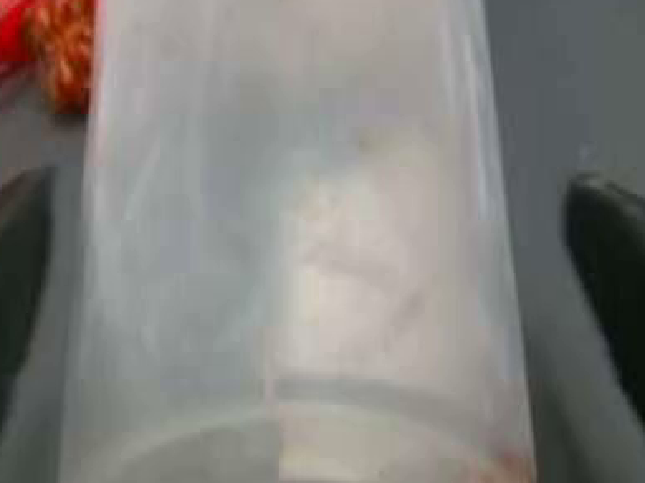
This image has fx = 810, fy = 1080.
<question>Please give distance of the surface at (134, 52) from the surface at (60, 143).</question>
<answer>Close to 11.0 cm.</answer>
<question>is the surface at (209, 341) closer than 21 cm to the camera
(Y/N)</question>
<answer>Y.</answer>
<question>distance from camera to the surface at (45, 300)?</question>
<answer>About 18.4 cm from the camera.</answer>
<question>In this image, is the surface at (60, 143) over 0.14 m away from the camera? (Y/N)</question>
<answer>Y.</answer>
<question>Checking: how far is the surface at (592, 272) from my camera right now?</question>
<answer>Close to 13.6 cm.</answer>
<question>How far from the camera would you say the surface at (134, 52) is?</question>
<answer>The surface at (134, 52) sits about 11.9 cm away.</answer>
